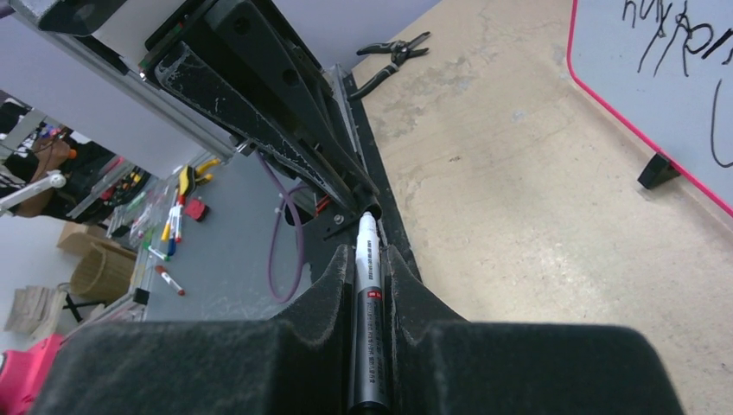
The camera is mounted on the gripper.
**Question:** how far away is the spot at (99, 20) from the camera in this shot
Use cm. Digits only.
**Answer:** 15.3

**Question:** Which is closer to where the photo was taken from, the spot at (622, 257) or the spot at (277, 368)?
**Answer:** spot at (277, 368)

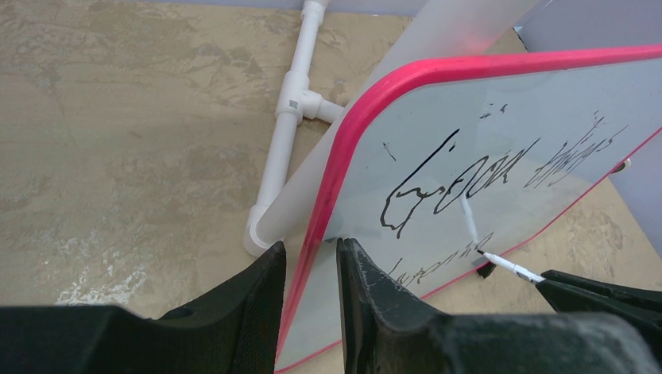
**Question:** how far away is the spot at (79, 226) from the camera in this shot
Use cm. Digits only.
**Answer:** 30.2

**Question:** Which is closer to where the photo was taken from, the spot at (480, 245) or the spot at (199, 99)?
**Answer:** spot at (480, 245)

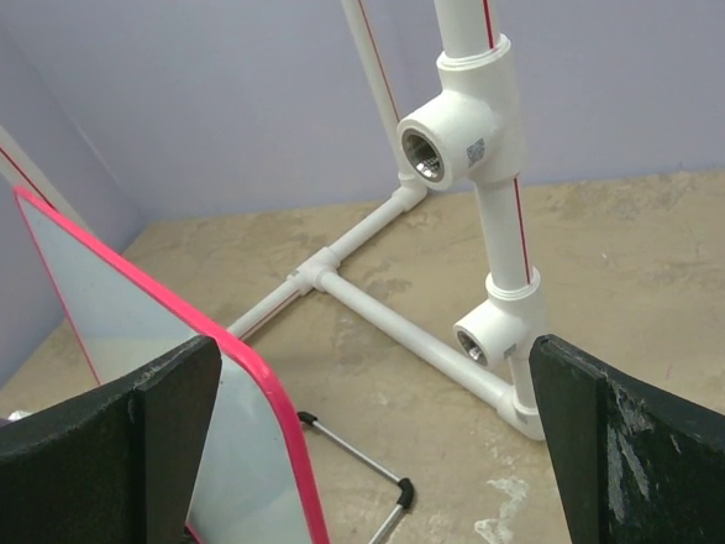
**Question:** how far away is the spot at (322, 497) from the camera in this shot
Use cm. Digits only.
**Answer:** 47.5

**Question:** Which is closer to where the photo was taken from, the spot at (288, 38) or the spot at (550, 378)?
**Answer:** spot at (550, 378)

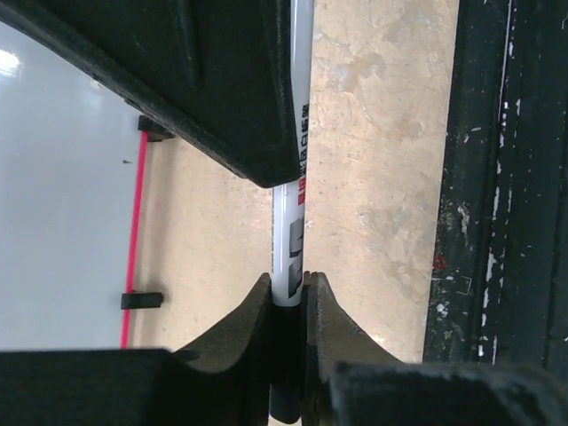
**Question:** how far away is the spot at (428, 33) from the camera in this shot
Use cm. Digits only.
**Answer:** 28.8

